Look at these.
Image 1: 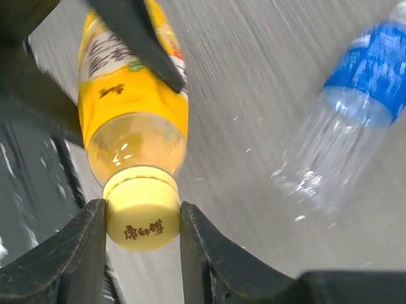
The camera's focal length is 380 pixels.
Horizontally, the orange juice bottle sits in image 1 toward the left.
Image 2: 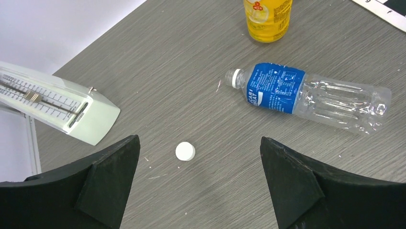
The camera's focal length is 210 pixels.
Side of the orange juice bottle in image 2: right.
